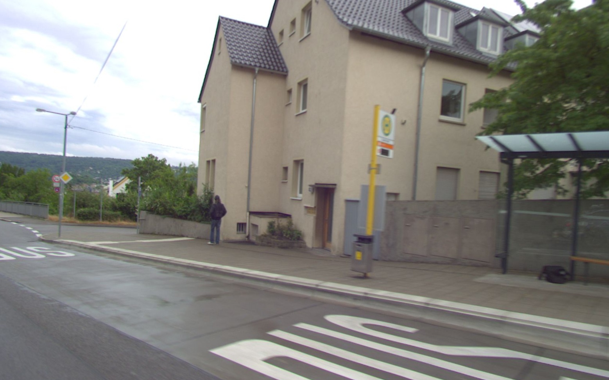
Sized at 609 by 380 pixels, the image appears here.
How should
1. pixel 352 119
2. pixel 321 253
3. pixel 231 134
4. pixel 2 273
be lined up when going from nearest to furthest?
pixel 2 273 → pixel 352 119 → pixel 321 253 → pixel 231 134

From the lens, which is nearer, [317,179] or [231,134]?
[317,179]

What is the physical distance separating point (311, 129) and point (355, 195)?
3197 mm

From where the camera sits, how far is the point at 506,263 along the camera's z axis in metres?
8.64

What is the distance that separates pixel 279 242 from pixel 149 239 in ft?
23.9

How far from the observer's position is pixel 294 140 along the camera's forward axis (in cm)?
1541

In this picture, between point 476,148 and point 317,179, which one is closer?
point 317,179

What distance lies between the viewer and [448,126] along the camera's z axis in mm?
13866

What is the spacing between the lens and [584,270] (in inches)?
315

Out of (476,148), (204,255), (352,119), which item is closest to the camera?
(204,255)

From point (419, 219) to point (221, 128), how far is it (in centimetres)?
967

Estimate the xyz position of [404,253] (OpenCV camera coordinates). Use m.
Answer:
(2.73, 1.69, 10.67)

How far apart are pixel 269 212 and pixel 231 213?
1628 millimetres

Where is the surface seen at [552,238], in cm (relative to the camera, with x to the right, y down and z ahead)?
(526, 101, 842)

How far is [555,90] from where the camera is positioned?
898 centimetres

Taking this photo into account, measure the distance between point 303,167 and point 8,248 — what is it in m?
11.4

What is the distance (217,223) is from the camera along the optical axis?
14591mm

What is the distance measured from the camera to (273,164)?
54.1ft

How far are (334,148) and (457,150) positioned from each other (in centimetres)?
477

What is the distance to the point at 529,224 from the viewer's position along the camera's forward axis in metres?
8.80

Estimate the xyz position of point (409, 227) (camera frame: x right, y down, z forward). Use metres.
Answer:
(2.80, 0.99, 10.53)

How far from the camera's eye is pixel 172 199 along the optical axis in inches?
745
